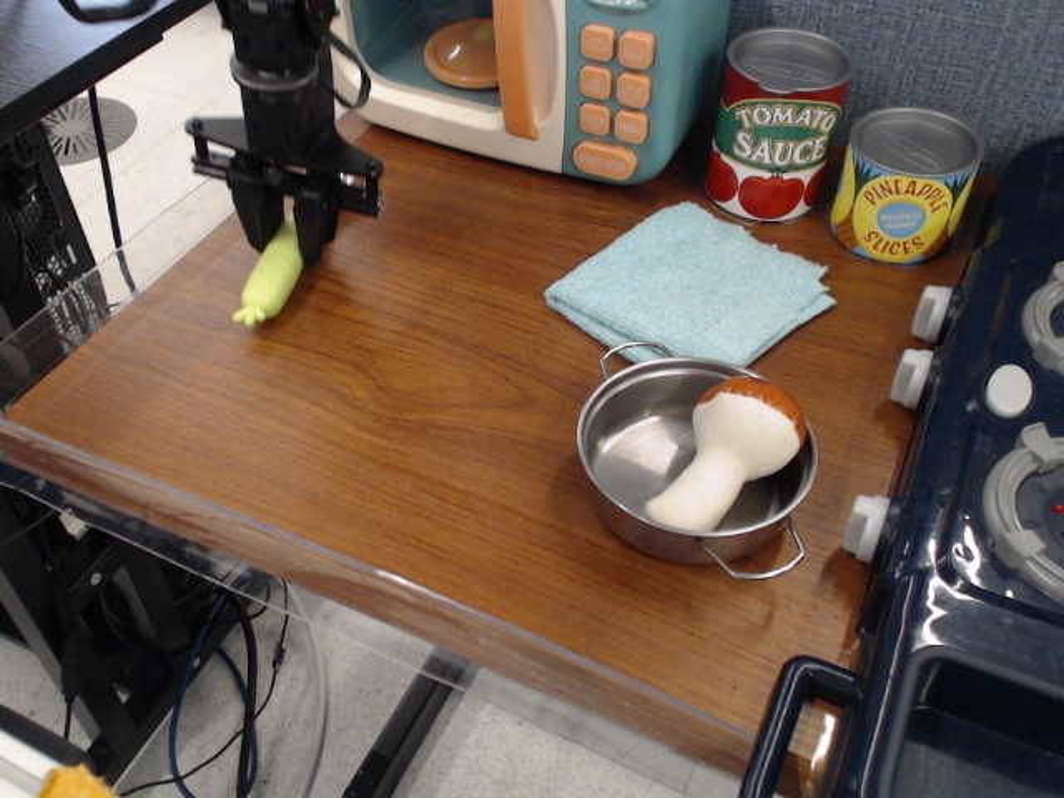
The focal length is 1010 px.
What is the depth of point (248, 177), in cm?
51.4
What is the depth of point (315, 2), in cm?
44.3
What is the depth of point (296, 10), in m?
0.445
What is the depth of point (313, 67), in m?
0.473
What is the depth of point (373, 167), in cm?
50.2
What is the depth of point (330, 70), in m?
0.503
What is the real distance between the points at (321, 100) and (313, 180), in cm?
3.9
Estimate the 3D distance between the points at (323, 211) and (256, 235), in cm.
4.8
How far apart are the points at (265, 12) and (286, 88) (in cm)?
3.4
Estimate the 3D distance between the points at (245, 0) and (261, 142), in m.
0.071
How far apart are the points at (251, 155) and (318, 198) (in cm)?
3.8
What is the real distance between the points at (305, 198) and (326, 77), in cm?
6.0
